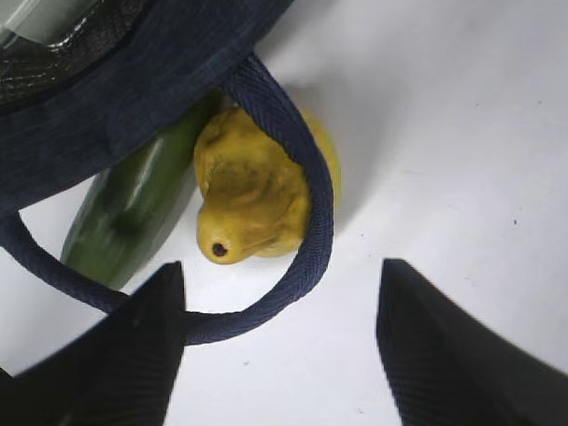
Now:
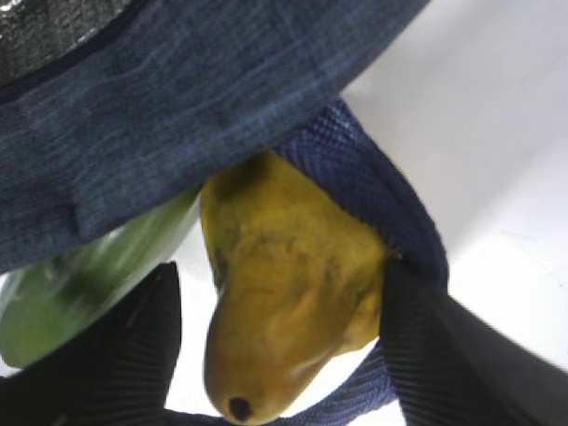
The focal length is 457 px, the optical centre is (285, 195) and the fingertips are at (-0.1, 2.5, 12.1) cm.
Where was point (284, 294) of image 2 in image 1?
[241, 189]
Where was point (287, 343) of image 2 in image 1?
[243, 211]
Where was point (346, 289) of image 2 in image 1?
[281, 189]
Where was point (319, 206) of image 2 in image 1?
[263, 143]
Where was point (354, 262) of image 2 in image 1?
[286, 175]
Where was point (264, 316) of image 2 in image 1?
[229, 199]
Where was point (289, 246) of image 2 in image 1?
[245, 166]
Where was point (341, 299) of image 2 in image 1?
[278, 194]
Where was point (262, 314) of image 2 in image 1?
[228, 198]
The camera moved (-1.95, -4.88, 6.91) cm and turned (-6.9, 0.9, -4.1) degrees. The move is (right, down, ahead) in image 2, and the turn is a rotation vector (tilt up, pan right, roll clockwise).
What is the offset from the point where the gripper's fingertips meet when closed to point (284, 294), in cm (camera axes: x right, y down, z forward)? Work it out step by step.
Match in image 1: (241, 189)
Lens distortion: small
With the camera's turn undone = (241, 189) rotated by (6.9, -0.9, 4.1) degrees = (236, 130)
Parallax in y = 130 - 294 = -164 px
Pixels from centre = 130 - 195 = -65 px
Depth = (focal length × move down - pixels from centre × move ahead) / parallax = (457 × (-4.88) - (-65) × 6.91) / (-164) = (-2230.16 - (-449.15)) / (-164) = -1781.01 / (-164) = 10.9 cm
Right of the camera = (x - centre x) × depth / focal length = (284 - 285) × 10.9 / 457 = 0.0 cm
Down from the camera = (y - centre y) × depth / focal length = (294 - 195) × 10.9 / 457 = 2.4 cm
Offset = (right, down, depth) - fingertips = (0.0, 2.4, 10.9) - (-0.1, 2.5, 12.1) = (0.1, -0.1, -1.2) cm
Between the fingers? yes
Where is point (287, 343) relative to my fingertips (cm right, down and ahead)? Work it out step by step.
Match in image 1: (243, 211)
Lens distortion: small
With the camera's turn undone = (243, 211) rotated by (6.9, -0.9, 4.1) degrees = (237, 153)
Parallax in y = 153 - 343 = -190 px
Pixels from centre = 153 - 195 = -42 px
Depth = (focal length × move down - pixels from centre × move ahead) / parallax = (457 × (-4.88) - (-42) × 6.91) / (-190) = (-2230.16 - (-290.22)) / (-190) = -1939.94 / (-190) = 10.2 cm
Right of the camera = (x - centre x) × depth / focal length = (287 - 285) × 10.2 / 457 = 0.0 cm
Down from the camera = (y - centre y) × depth / focal length = (343 - 195) × 10.2 / 457 = 3.3 cm
Offset = (right, down, depth) - fingertips = (0.0, 3.3, 10.2) - (-0.1, 2.5, 12.1) = (0.1, 0.8, -1.9) cm
Between the fingers? yes
